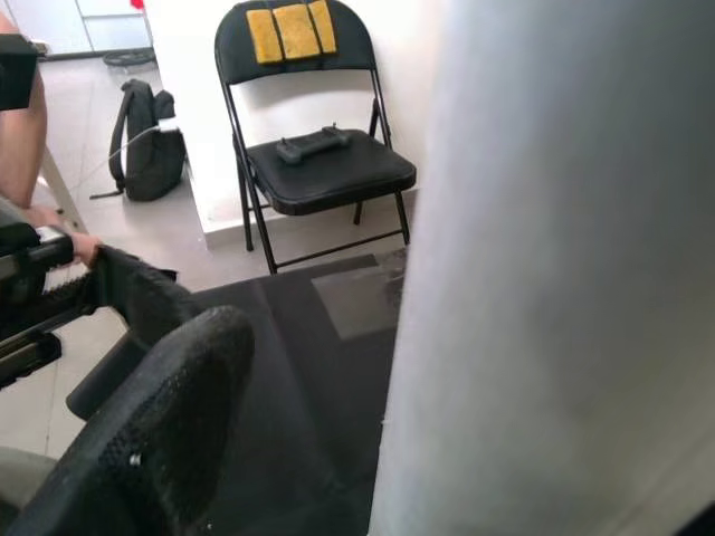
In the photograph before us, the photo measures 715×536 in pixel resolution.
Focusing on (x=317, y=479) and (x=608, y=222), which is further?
(x=317, y=479)

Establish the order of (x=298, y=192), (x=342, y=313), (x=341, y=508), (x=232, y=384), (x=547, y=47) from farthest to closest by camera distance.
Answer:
(x=298, y=192) → (x=342, y=313) → (x=341, y=508) → (x=232, y=384) → (x=547, y=47)

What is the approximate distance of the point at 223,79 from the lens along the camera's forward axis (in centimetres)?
101.5

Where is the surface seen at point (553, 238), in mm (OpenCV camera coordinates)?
(27, -3, 62)

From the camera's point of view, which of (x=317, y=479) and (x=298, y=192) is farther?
(x=298, y=192)

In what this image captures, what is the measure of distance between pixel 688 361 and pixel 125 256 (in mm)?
177

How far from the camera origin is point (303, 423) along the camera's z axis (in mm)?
255

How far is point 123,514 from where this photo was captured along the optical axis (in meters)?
0.061

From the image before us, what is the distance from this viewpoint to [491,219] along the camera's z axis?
0.066 m

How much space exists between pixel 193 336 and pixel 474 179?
54mm

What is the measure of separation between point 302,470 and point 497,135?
21.9cm

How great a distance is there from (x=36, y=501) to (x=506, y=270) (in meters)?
0.072

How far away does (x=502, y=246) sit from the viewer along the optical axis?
6.6 centimetres

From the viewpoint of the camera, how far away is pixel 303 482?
23.1 centimetres

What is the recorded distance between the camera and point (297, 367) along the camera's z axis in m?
0.284

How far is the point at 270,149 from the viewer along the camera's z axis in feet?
3.671

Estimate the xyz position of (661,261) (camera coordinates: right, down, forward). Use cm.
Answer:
(4.1, 0.0, 6.0)

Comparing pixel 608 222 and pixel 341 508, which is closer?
pixel 608 222

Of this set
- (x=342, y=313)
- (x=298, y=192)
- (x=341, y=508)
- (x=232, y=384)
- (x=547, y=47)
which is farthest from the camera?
(x=298, y=192)

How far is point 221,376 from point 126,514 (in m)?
0.024

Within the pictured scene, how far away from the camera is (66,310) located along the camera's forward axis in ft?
0.573

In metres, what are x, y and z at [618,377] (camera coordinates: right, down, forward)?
(0.040, 0.018, 0.069)
